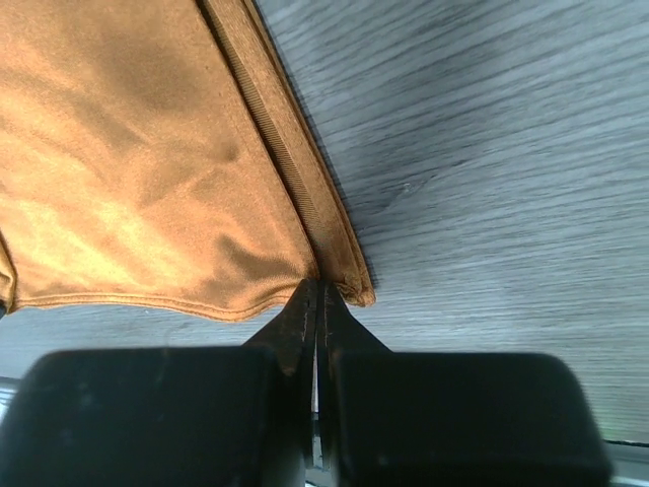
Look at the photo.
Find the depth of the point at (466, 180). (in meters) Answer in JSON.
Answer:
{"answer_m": 0.105}
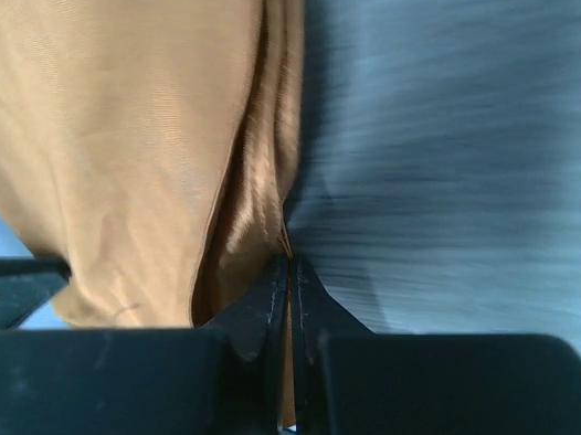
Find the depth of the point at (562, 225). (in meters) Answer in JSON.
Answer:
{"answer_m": 0.094}
